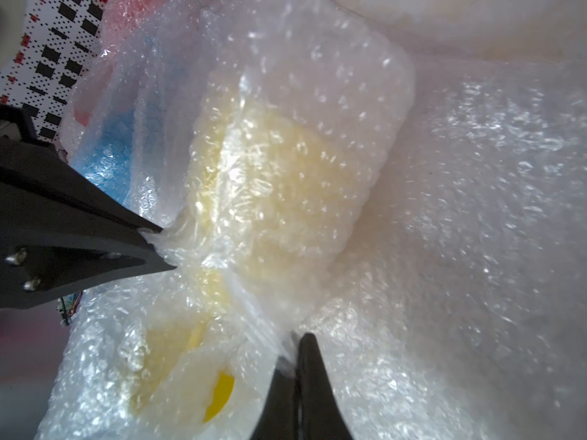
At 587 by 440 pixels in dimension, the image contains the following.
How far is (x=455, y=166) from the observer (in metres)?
0.134

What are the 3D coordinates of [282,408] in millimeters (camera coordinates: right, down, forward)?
(-3, 44, 63)

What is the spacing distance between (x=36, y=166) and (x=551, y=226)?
23.4cm

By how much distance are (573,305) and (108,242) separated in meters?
0.215

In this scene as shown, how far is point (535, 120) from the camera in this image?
12.3 cm

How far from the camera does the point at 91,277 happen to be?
0.125 meters

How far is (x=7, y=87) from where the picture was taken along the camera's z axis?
0.472m

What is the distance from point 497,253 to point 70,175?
0.689ft

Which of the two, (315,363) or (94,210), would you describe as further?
(94,210)

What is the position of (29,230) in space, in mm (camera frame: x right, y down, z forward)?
(-104, 4, 99)

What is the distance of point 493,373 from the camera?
0.123 metres

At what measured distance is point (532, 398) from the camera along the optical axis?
115 mm

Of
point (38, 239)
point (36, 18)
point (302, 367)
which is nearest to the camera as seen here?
point (302, 367)

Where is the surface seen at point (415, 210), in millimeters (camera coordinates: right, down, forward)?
(69, -5, 139)

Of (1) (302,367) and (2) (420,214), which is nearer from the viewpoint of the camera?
(1) (302,367)

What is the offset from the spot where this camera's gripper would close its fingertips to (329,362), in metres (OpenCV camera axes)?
(0.023, 0.040, 0.071)

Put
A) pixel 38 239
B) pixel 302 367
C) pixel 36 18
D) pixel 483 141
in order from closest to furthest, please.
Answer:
pixel 302 367
pixel 38 239
pixel 483 141
pixel 36 18

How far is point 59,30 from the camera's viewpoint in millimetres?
480

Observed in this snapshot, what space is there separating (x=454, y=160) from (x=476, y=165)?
0.011 meters

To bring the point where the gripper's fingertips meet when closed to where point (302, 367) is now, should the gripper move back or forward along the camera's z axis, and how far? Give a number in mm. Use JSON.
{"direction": "back", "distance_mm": 20}

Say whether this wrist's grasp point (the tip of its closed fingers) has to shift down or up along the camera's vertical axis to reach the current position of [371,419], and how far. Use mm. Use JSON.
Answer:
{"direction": "down", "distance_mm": 63}

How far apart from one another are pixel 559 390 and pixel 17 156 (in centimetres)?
25.5

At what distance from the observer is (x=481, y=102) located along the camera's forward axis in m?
0.136

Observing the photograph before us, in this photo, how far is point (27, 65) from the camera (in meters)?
0.475

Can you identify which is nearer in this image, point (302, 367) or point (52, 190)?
point (302, 367)

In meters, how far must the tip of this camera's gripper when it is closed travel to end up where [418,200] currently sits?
0.101
